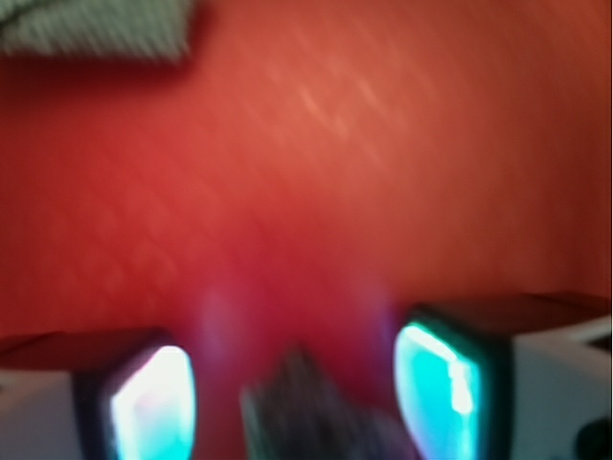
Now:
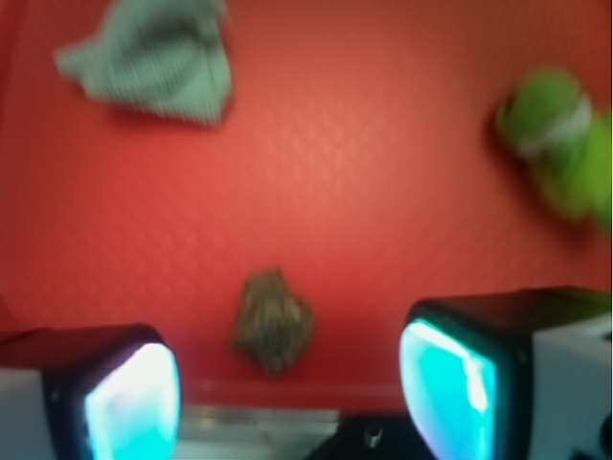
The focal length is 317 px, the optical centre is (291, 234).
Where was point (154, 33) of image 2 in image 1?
out of view
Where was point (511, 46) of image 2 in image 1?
out of view
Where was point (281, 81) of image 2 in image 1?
out of view
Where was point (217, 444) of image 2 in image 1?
out of view
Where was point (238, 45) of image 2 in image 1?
out of view
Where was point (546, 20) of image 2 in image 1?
out of view
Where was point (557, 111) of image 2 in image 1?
out of view
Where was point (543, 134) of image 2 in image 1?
out of view
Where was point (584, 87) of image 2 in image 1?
out of view
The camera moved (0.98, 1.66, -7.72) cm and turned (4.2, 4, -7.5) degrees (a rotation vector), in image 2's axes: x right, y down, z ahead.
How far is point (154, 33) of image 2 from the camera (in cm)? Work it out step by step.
In image 1: out of view, so can't triangulate
Estimated depth ≈ 10.8 cm
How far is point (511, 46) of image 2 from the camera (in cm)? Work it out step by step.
In image 1: out of view, so can't triangulate
Estimated depth ≈ 13.5 cm
